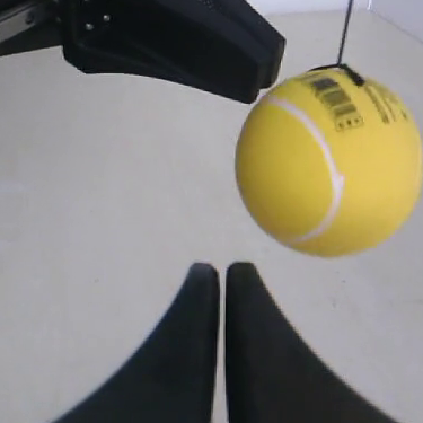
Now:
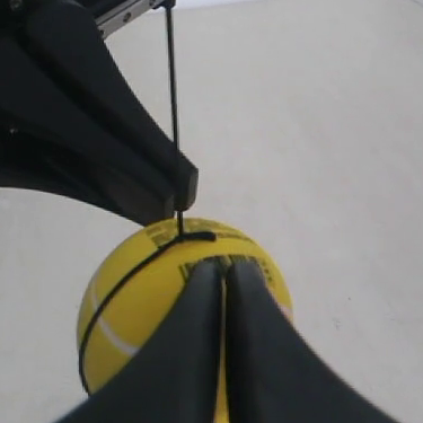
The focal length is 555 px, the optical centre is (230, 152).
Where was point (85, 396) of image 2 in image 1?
[108, 357]
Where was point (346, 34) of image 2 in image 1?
[334, 51]
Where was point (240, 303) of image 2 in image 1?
on the gripper
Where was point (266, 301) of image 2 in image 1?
on the gripper
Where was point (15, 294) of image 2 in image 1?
[36, 269]
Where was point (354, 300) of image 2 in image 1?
[348, 283]
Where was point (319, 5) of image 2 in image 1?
[308, 23]
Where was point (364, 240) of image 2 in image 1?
hidden
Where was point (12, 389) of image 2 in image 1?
[41, 350]
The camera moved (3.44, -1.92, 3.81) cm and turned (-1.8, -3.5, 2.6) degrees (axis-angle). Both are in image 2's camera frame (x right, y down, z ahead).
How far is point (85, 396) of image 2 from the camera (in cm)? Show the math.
Same point in image 1: (108, 357)
Lens distortion: small
With the camera's turn undone = (108, 357) rotated by (1.8, 3.5, -2.6) degrees = (153, 340)
Parallax in x = 153 − 85 = 68 px
Pixels from centre = 153 − 230 = -77 px
Depth = (focal length × move right − pixels from centre × move ahead) / parallax = (555 × 3.44 − (-77) × 3.81) / 68 = (1909.2 − (-293.37)) / 68 = 2202.57 / 68 = 32.4 cm
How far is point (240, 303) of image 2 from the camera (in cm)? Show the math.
Same point in image 1: it moves with the camera, so can't triangulate
Estimated depth ≈ 9.6 cm
